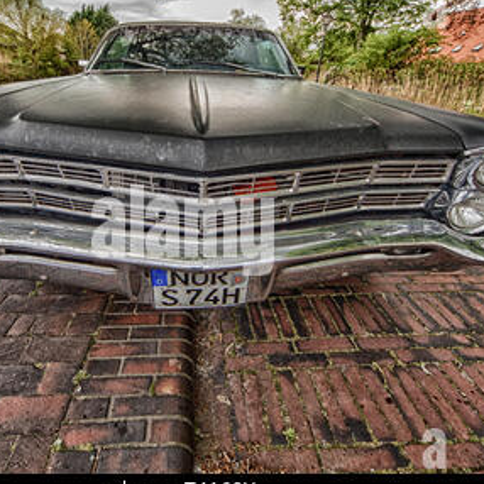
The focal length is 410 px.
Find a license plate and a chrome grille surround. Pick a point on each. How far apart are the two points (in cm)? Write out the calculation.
License plate: at (198, 288), depth ≈ 127.2 cm
Chrome grille surround: at (183, 183), depth ≈ 118.4 cm
Gap across the image ≈ 31.5 cm
Depth gap = 127.2 - 118.4 = 8.8 cm
Total distance = √(gap across the image² + depth gap²) = √(31.5² + 8.8²) = 32.7 cm
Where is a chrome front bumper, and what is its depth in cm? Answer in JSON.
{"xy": [129, 271], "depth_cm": 122.7}
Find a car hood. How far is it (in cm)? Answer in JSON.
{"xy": [187, 122], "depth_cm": 118.3}
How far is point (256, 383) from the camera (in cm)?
142.9
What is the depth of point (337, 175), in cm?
126.2
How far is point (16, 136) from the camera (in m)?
1.176
